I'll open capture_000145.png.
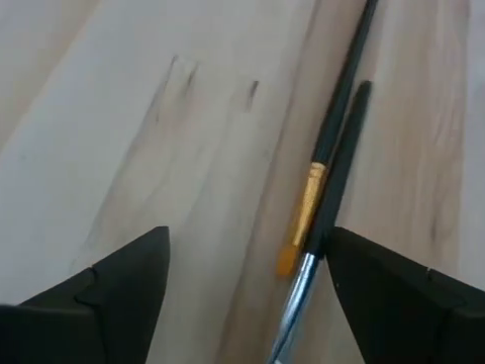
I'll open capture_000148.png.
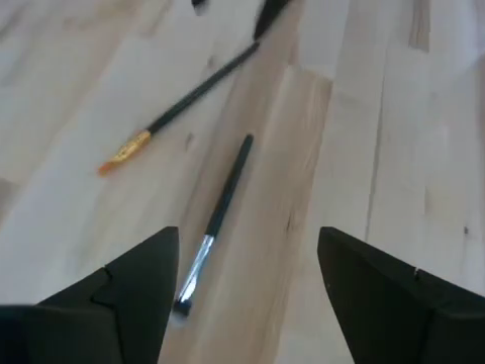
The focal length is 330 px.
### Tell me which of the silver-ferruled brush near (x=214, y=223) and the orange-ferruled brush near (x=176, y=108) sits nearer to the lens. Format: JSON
{"estimate": "silver-ferruled brush"}

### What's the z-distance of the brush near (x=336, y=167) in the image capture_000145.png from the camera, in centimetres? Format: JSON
{"estimate_cm": 13.0}

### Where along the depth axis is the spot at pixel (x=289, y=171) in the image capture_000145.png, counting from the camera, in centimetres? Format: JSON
{"estimate_cm": 12.9}

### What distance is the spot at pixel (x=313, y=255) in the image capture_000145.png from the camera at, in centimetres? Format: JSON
{"estimate_cm": 11.6}

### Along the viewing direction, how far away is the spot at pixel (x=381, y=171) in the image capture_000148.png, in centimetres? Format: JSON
{"estimate_cm": 25.5}

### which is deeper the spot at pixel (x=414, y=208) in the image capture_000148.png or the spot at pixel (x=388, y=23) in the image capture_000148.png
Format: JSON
{"estimate": "spot at pixel (x=388, y=23) in the image capture_000148.png"}

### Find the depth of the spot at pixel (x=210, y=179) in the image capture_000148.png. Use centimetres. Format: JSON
{"estimate_cm": 22.2}

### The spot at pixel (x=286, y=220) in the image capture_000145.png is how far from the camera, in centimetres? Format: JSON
{"estimate_cm": 12.2}

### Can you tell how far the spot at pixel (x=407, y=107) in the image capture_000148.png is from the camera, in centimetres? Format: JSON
{"estimate_cm": 29.1}

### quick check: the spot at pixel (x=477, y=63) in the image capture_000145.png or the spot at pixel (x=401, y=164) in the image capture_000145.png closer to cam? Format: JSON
{"estimate": "spot at pixel (x=401, y=164) in the image capture_000145.png"}

